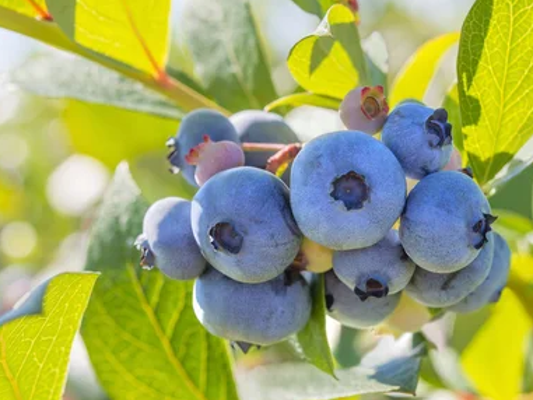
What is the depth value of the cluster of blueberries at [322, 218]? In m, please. 0.187 m
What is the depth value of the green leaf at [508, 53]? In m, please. 0.206 m
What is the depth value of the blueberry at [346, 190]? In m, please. 0.185 m
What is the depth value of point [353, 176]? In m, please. 0.186 m
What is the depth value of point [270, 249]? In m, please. 0.191 m
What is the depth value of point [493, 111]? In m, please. 0.209 m
